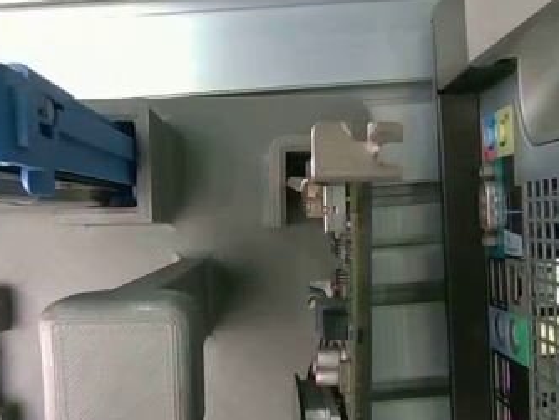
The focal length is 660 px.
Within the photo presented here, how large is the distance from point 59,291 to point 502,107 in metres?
0.178

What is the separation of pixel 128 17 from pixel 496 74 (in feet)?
0.461

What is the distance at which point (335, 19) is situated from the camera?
0.265 meters

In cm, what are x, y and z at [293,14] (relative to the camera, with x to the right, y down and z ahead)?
(0.6, -7.5, 26.6)

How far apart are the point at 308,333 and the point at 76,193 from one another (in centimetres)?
11.4

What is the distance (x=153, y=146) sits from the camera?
0.743 feet

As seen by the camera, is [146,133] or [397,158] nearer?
[146,133]

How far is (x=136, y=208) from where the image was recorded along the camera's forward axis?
0.724 feet

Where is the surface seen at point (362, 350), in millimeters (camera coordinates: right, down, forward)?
(24, 40, 184)

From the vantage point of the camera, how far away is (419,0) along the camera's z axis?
0.265 meters

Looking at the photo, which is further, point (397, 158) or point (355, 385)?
point (397, 158)

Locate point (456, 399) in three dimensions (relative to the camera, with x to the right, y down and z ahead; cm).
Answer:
(6.9, 7.4, 24.9)

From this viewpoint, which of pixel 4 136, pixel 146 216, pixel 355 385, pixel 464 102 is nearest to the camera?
pixel 4 136

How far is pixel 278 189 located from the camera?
22.3 centimetres

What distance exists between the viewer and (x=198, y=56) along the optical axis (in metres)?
0.266

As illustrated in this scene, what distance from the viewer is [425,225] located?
265 millimetres

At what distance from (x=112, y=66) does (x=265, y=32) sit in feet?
0.199

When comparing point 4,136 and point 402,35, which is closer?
point 4,136

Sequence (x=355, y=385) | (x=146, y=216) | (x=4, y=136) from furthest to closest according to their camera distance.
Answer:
(x=146, y=216) → (x=355, y=385) → (x=4, y=136)

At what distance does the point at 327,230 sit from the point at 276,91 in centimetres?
9.9

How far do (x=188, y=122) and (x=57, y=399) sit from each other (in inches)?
6.20

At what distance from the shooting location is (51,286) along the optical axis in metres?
0.259

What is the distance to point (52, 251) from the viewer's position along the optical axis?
10.22 inches
